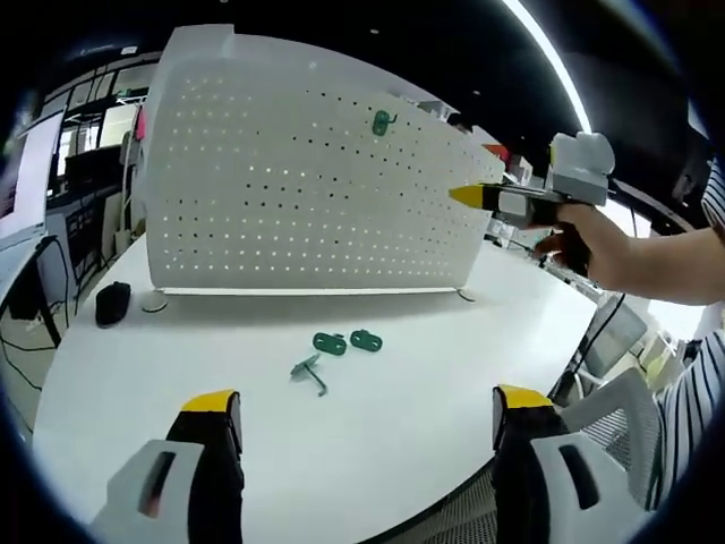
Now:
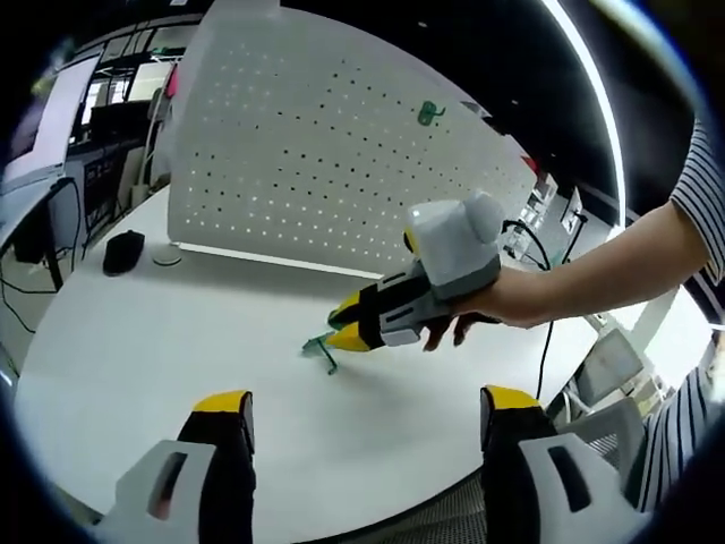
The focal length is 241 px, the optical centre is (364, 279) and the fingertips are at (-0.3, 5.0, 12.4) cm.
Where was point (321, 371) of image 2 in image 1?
[311, 393]
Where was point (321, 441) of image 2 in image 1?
[318, 458]
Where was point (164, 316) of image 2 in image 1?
[158, 360]
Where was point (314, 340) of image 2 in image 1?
[301, 365]
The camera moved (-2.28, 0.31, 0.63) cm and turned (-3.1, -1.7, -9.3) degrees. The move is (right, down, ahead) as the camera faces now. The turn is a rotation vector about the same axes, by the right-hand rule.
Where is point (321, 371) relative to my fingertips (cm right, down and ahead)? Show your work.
Same point in image 1: (311, 393)
Lens distortion: too large to triangulate
Depth by eye ≈ 24.0 cm
Right of the camera ≈ -4.6 cm
Down from the camera ≈ 9.7 cm
From the fingertips = (right, down, depth) - fingertips = (-4.6, 9.7, 24.0) - (-0.3, 5.0, 12.4) = (-4.3, 4.7, 11.6) cm
If I closed now, would that point be between the fingertips? no
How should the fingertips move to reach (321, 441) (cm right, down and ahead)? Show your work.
Same point in image 1: (318, 458)
Lens distortion: too large to triangulate
Depth by eye ≈ 17.1 cm
Right of the camera ≈ -3.8 cm
Down from the camera ≈ 13.9 cm
From the fingertips = (right, down, depth) - fingertips = (-3.8, 13.9, 17.1) - (-0.3, 5.0, 12.4) = (-3.5, 8.9, 4.7) cm
If I closed now, would that point be between the fingertips? no
